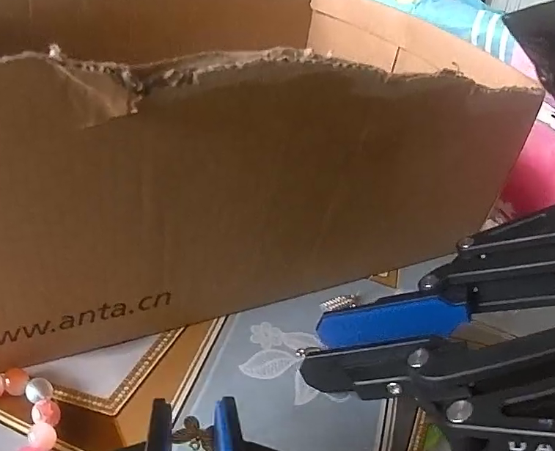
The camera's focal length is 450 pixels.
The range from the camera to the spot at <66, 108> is 3.8 inches.
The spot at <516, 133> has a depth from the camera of 8.4 inches.
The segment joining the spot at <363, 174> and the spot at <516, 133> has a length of 4.4 inches.
